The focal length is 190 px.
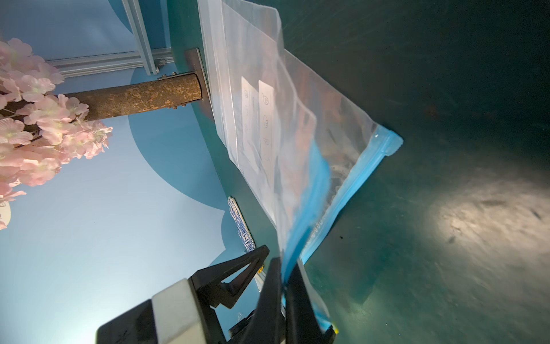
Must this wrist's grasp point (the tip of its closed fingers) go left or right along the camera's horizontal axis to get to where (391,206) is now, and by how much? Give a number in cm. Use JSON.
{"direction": "right", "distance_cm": 7.5}

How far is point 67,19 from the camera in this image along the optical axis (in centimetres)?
46.8

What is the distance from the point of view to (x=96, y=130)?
367 millimetres

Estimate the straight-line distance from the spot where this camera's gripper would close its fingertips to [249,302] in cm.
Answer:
80.4

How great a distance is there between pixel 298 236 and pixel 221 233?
2.374 ft

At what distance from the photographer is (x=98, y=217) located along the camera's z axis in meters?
0.60

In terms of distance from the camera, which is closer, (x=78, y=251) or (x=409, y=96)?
(x=409, y=96)

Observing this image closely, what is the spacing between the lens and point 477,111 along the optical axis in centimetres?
7.8

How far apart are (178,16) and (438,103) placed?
523 mm

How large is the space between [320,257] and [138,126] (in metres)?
0.71

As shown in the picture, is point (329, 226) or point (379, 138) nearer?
point (379, 138)

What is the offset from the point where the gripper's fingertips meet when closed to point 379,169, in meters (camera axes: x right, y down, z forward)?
(0.067, -0.046, 0.029)

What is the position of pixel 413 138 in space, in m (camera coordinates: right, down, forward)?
(0.073, -0.011, 0.101)

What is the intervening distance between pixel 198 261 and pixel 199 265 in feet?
0.04

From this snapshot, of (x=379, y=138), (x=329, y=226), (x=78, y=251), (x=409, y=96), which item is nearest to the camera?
(x=409, y=96)

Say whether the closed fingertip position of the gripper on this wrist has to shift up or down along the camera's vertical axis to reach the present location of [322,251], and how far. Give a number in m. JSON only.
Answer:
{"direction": "down", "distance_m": 0.044}

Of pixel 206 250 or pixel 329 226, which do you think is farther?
pixel 206 250

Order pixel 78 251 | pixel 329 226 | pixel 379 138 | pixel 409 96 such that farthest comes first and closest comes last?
pixel 78 251 → pixel 329 226 → pixel 379 138 → pixel 409 96

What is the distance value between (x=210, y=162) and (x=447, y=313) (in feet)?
2.35

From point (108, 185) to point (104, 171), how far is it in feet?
0.15

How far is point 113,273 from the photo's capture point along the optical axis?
24.26 inches

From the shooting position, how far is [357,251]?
0.17 meters

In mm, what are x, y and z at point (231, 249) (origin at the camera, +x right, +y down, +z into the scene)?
(-171, 319, 751)

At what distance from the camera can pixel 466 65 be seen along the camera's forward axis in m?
0.08

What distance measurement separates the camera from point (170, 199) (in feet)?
2.24

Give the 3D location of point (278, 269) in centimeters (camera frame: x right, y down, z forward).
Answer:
(0.1, 4.5, 8.7)

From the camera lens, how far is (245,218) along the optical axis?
541 mm
